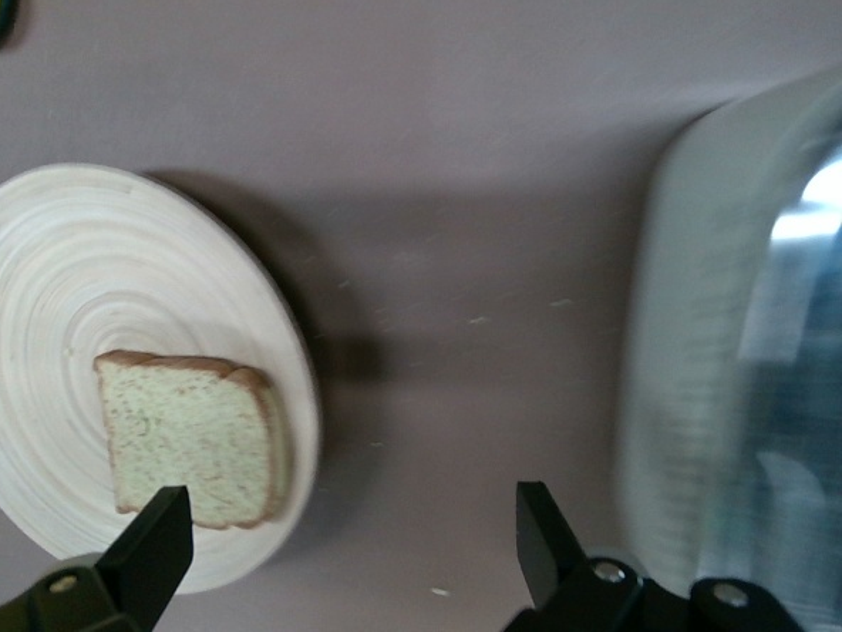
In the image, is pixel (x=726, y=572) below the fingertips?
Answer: yes
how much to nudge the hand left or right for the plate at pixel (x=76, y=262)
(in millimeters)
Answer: 202 left
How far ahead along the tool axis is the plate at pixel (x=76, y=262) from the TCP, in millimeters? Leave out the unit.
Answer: 220
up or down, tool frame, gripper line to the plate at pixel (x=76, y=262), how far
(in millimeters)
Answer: 55 up
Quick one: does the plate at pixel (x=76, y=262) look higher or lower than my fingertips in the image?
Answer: higher
